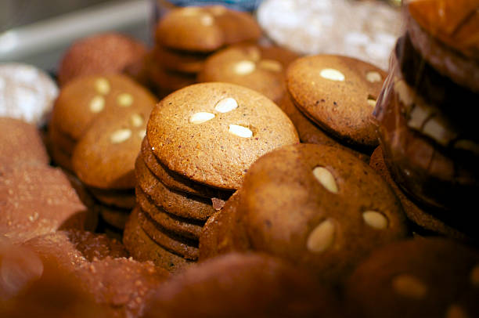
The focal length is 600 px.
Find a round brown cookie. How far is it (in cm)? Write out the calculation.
Location: (318, 209)
Opposite edges: (241, 190), (405, 229)
Size in the image = √((405 − 241)² + (229 − 190)²) = 169 px
Actual size ≈ 8.0 cm
Distance from the camera = focal length × actual size / size in the image = 600 × 8.0 / 169 = 28.4 cm
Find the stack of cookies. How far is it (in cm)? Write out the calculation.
Location: (197, 164)
Opposite edges: (136, 257), (249, 89)
Size in the image = √((249 − 136)² + (257 − 89)²) = 202 px
Actual size ≈ 11.5 cm
Distance from the camera = focal length × actual size / size in the image = 600 × 11.5 / 202 = 34.2 cm
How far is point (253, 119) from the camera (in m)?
0.342
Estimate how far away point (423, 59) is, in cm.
27.0
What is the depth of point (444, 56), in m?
0.261
